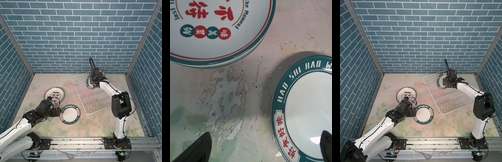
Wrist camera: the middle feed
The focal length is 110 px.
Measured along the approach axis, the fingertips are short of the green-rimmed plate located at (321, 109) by 8.9 cm.
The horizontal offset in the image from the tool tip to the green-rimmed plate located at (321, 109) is 10.5 cm to the right.
